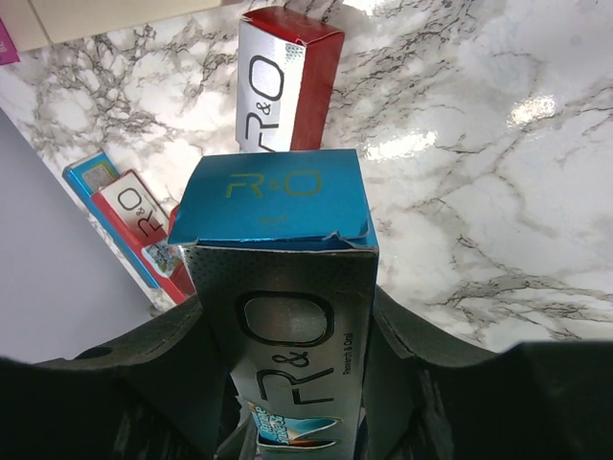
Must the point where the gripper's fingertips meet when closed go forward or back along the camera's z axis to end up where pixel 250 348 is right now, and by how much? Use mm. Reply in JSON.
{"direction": "back", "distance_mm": 41}

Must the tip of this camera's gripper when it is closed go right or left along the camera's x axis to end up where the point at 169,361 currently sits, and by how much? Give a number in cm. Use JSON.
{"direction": "left", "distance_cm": 2.1}

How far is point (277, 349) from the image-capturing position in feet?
0.353

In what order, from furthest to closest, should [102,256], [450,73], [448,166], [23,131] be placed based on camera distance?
[102,256] > [23,131] > [448,166] > [450,73]

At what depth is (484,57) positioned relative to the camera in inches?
7.60

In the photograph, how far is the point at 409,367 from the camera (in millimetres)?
62

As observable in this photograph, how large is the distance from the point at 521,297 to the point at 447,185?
0.100 meters

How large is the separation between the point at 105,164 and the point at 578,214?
1.622 ft

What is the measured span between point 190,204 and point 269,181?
21 mm

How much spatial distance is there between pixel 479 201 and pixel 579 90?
81 millimetres

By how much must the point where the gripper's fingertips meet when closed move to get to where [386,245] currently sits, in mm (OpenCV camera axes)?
(69, -8, 158)

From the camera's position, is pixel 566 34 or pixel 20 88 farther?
pixel 20 88

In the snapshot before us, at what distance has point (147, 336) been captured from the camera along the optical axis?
85mm

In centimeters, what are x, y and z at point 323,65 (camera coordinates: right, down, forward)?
(0.8, -9.9, 22.3)

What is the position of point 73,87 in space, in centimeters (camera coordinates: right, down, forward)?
(-27.0, -16.5, 42.5)

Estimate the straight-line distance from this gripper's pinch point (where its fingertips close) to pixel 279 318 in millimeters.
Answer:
52

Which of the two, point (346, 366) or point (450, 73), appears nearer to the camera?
point (346, 366)

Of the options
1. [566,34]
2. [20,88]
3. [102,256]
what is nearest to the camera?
[566,34]

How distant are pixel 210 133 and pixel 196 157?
4.2cm

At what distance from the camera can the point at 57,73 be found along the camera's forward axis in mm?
425

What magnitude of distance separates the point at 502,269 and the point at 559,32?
0.492 feet

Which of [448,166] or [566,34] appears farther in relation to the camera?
[448,166]

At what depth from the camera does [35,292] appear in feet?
2.022

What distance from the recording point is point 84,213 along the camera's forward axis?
25.21 inches

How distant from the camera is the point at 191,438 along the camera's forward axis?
0.280 feet

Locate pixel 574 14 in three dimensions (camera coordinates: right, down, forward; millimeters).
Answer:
(118, -97, 166)

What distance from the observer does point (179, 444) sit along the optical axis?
78 millimetres
